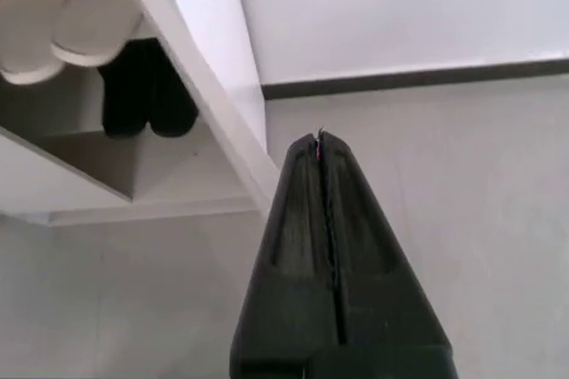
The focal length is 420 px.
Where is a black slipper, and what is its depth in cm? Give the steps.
Location: (128, 75)
Edges: (104, 92), (153, 87)
Apparent size = √((153 − 104)² + (92 − 87)²) = 49 px
Real size ≈ 8.9 cm
Distance = focal length × real size ÷ apparent size = 420 × 8.9 ÷ 49 = 76.3 cm
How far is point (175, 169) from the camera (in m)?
0.989
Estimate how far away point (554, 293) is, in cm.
102.7
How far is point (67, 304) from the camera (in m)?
1.080
